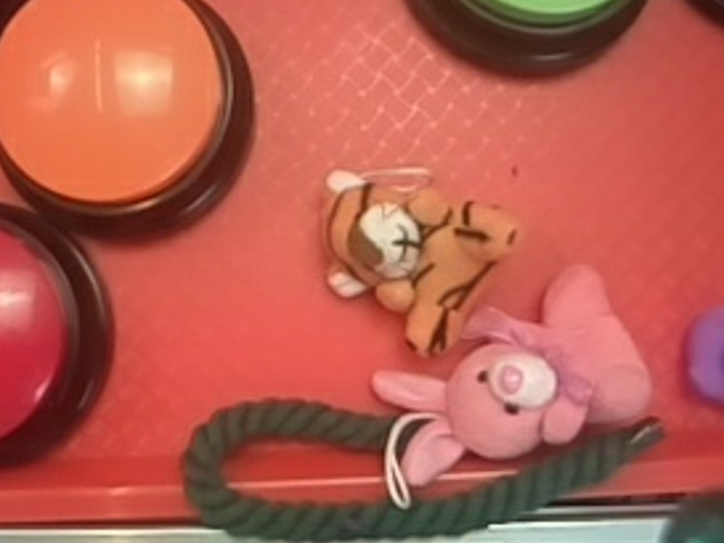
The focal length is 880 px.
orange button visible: yes
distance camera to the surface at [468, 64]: 29.9 centimetres
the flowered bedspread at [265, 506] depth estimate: no flowered bedspread in this image
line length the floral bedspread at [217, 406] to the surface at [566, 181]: no floral bedspread visible
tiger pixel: [415, 250]
